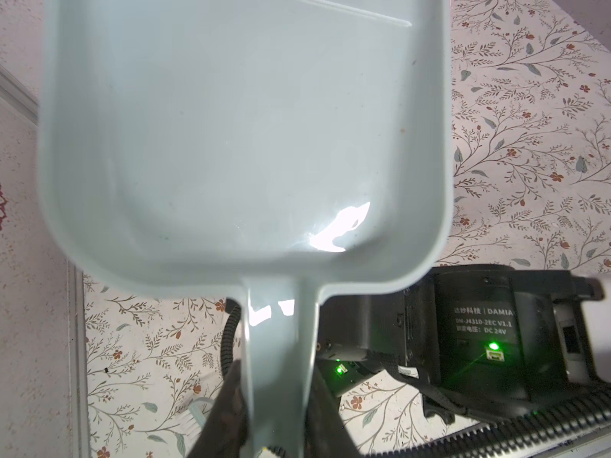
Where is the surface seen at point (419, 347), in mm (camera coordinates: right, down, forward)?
(67, 66, 164)

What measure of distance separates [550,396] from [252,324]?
0.538 ft

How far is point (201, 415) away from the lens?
36.0cm

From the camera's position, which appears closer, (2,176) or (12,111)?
(2,176)

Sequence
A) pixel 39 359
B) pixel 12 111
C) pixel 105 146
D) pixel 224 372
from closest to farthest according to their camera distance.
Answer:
pixel 105 146, pixel 224 372, pixel 39 359, pixel 12 111

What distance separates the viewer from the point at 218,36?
8.0 cm

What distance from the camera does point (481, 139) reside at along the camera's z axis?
0.53 meters

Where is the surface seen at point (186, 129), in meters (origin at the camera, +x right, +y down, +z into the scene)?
(-0.038, -0.029, 0.077)

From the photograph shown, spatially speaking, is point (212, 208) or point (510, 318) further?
point (510, 318)

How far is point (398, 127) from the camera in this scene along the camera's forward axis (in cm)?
9.8

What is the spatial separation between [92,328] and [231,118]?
492 mm

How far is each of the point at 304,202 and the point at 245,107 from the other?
0.116 ft

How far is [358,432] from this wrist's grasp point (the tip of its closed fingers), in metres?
0.35

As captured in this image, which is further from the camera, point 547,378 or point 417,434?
point 417,434

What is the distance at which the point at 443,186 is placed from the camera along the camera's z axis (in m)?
0.09

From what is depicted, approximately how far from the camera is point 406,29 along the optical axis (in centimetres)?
10.0

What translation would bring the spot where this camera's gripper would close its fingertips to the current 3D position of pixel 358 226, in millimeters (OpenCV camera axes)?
(32, -51, 2)

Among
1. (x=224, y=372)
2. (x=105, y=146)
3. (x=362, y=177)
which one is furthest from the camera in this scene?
(x=224, y=372)

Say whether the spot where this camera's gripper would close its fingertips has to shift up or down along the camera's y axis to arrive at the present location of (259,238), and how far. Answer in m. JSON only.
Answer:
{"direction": "up", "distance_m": 0.048}

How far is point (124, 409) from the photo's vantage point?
1.171ft

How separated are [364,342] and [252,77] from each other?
12.6 centimetres

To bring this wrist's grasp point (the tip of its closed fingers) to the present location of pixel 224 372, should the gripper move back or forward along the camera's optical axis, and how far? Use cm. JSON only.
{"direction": "forward", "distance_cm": 15.2}

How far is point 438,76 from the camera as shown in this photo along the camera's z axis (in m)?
0.09

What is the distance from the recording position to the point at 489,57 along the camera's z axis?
23.43 inches

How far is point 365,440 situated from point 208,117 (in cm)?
42.8

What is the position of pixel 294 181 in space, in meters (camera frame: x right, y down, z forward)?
(-0.005, -0.015, 0.088)

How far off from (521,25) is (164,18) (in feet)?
2.71
